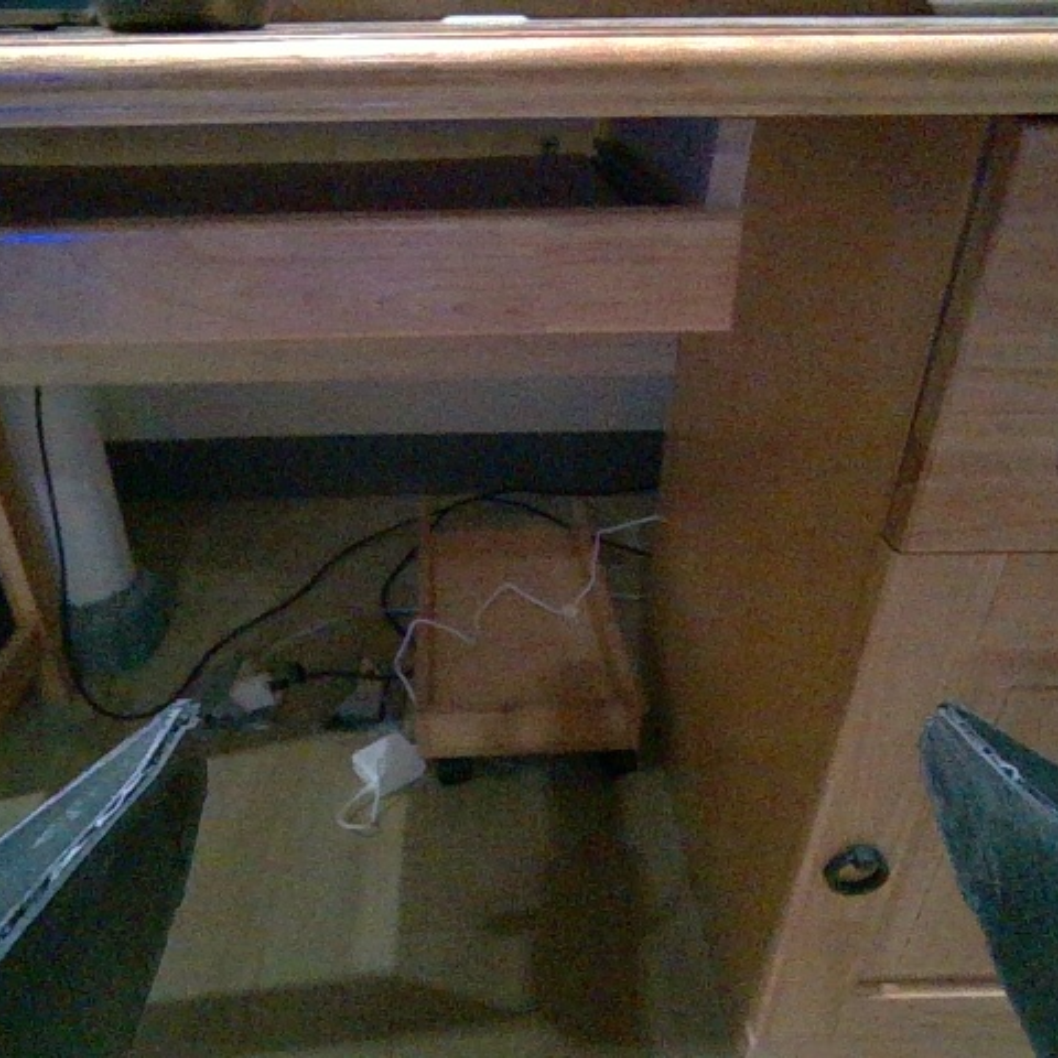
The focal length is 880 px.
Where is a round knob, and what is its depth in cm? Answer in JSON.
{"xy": [858, 869], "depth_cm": 55.5}
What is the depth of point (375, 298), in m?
0.358
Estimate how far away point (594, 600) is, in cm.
111.1
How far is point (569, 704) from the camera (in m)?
0.959
